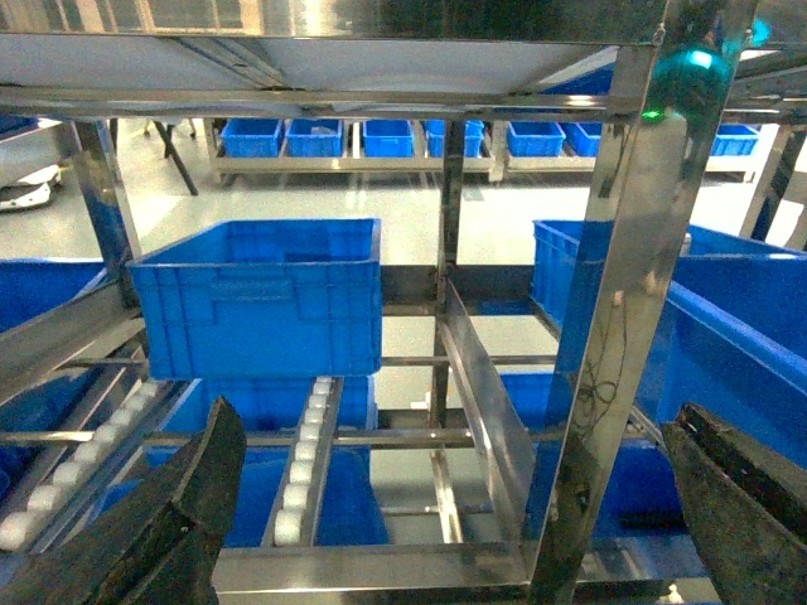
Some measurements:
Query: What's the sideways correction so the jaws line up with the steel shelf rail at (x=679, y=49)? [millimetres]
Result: right by 100
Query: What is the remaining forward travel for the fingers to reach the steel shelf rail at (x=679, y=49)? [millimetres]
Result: 157
